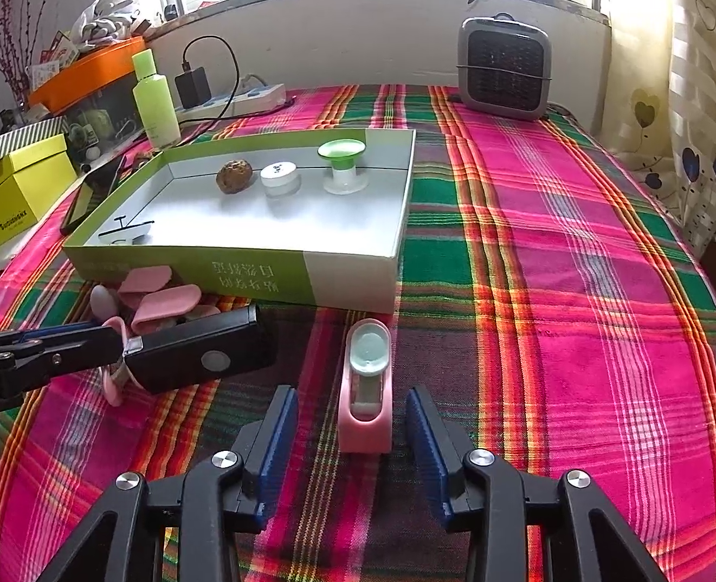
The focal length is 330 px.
- What's the depth of the spot at pixel (313, 107) in this frame?
- 41.1 centimeters
- Which is at less depth: the mint disc at (370, 346) or the spot at pixel (136, 130)?
- the mint disc at (370, 346)
- The spot at pixel (601, 209) or the spot at pixel (574, 148): which one is nearer the camera?
- the spot at pixel (601, 209)
- Now determine: the spot at pixel (322, 53) or the spot at pixel (576, 161), which is farther from the camera?
- the spot at pixel (322, 53)
